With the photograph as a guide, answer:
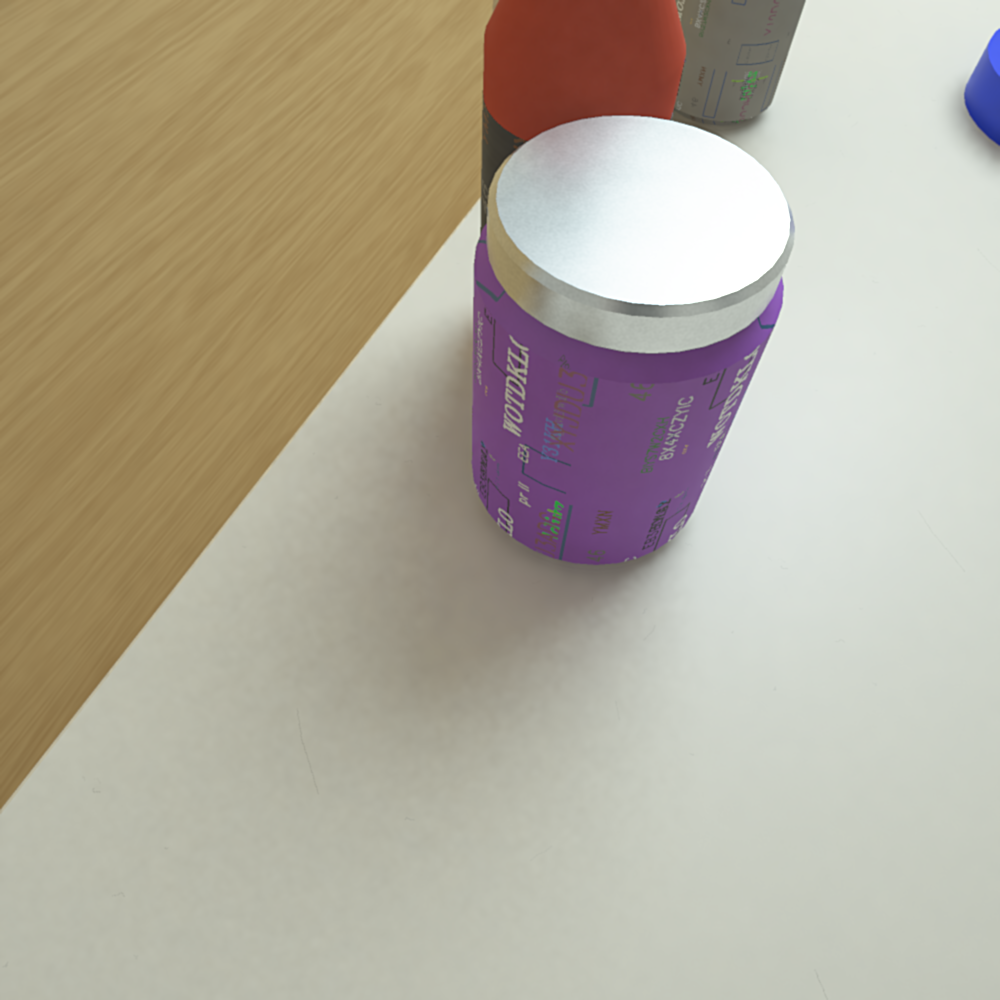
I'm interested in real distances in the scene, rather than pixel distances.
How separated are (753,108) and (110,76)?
1.281 ft

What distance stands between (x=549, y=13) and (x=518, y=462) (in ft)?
0.383

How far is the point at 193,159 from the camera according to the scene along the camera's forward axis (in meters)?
0.603

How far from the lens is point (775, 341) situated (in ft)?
1.082

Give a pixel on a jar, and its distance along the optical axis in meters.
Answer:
(617, 329), 0.181 meters

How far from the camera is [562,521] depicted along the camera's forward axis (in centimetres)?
24.5

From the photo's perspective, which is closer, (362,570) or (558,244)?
(558,244)

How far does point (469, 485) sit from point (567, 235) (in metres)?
0.117

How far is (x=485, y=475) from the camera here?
0.259m

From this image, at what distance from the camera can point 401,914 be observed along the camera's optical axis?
0.696 feet

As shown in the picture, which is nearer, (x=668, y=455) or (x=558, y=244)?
(x=558, y=244)

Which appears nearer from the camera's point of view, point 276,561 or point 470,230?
point 276,561

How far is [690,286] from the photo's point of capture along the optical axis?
0.588ft

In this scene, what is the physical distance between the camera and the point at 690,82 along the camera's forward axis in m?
0.393

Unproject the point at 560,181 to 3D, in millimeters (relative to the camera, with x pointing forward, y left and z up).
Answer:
(198, -15, 77)

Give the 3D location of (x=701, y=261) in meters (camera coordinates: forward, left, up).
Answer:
(0.184, -0.046, 0.054)

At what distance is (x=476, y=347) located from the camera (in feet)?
0.735

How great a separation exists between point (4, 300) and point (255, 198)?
249 mm
